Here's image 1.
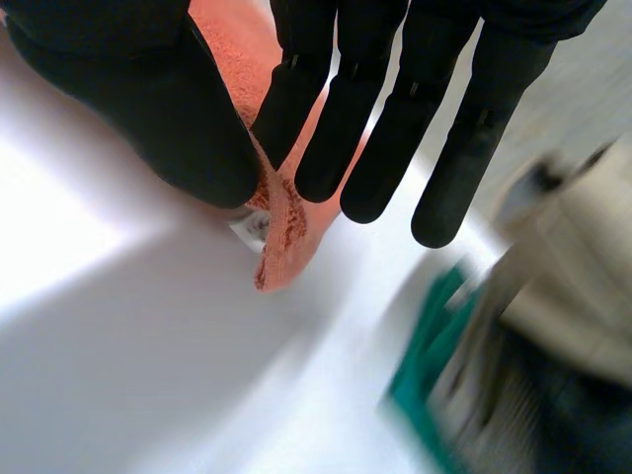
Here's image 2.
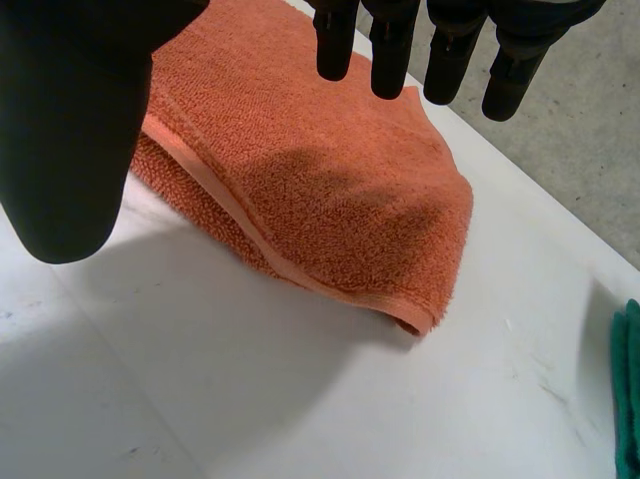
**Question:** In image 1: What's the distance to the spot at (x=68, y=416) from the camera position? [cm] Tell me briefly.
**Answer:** Roughly 13.9 cm.

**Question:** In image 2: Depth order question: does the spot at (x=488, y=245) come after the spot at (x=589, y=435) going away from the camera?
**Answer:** yep

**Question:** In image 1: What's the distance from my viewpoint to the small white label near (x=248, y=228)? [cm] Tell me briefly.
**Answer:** 22.0 cm or so.

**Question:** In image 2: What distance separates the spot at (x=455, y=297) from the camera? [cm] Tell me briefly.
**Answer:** Somewhere near 21.3 cm.

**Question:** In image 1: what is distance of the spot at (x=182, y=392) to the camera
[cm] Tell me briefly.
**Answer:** Around 16.6 cm.

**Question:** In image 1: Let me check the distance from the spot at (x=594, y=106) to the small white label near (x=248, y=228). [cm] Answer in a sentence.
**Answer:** The distance is about 47.1 cm.

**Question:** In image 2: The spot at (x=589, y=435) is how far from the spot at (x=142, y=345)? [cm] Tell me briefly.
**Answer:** Best guess: 21.5 cm.

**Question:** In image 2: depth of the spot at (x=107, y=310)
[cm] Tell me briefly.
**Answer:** Roughly 12.0 cm.

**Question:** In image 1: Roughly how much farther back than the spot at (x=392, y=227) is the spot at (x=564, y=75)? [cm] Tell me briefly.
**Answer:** Around 8.7 cm deeper.

